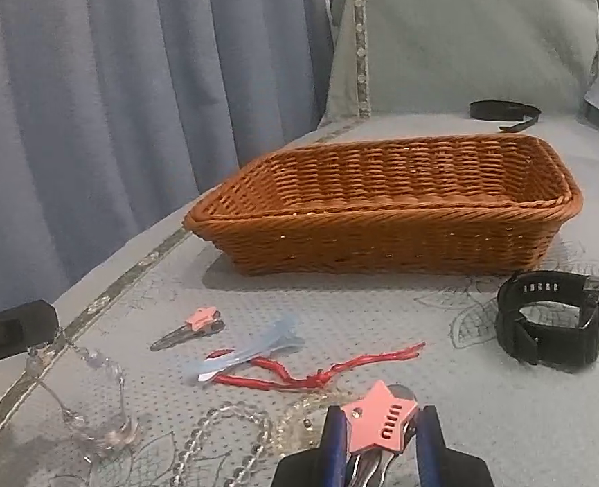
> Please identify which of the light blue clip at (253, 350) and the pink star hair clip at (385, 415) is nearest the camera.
pink star hair clip
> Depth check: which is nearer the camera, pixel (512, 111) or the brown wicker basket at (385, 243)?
brown wicker basket at (385, 243)
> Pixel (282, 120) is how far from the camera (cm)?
111.0
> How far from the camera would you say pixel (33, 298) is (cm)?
53.1
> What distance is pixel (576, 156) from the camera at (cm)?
54.9
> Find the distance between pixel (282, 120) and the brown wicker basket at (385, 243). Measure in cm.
89.9
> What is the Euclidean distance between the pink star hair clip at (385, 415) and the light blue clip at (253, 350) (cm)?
14.3
